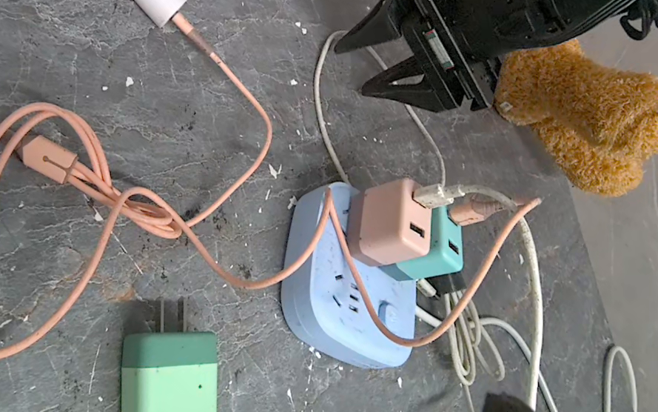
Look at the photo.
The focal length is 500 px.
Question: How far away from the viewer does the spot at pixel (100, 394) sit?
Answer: approximately 8.8 in

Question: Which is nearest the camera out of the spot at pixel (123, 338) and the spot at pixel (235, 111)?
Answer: the spot at pixel (123, 338)

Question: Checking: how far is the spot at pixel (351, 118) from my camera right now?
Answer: approximately 16.3 in

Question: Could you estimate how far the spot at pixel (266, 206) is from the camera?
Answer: approximately 12.8 in

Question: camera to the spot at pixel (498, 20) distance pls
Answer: approximately 12.5 in

